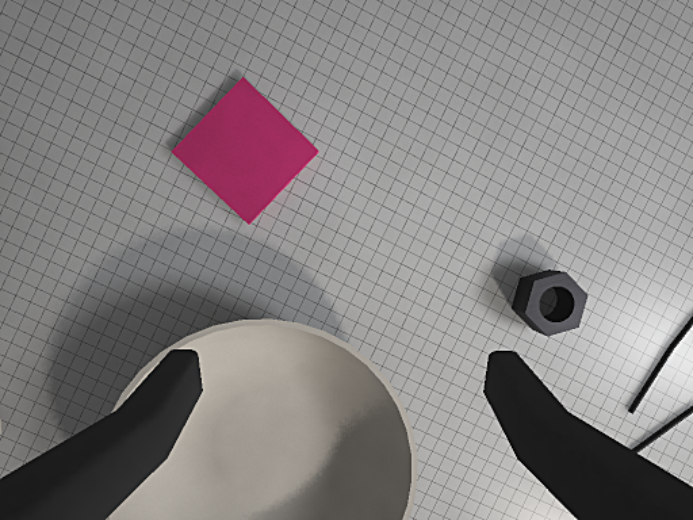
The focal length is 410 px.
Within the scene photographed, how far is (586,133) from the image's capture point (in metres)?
0.24

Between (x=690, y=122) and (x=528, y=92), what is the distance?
10.1 cm

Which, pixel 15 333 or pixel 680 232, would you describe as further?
pixel 680 232

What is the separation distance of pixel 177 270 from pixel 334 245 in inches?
3.48

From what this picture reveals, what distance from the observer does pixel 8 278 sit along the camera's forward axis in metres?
0.22

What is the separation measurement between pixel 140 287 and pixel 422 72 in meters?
0.20

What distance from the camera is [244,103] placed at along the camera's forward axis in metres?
0.22

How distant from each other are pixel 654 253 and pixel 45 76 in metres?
0.36

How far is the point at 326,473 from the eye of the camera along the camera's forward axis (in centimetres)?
23.8

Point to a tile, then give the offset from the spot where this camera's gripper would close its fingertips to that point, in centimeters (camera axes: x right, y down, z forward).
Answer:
(245, 150), offset (-5.4, -8.6, 12.5)

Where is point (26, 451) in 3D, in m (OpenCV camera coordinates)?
(-0.178, 0.106, 0.230)

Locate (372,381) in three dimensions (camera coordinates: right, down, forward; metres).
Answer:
(0.014, 0.063, 0.213)

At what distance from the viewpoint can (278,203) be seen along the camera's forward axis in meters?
0.23

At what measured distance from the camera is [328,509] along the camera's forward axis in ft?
0.77

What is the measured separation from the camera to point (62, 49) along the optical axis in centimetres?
21.9

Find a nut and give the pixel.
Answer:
[563,308]

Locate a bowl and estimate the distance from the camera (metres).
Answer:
[282,432], 0.234 metres

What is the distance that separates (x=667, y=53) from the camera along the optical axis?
241mm

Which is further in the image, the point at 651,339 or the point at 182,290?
the point at 651,339

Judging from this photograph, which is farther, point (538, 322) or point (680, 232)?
point (680, 232)
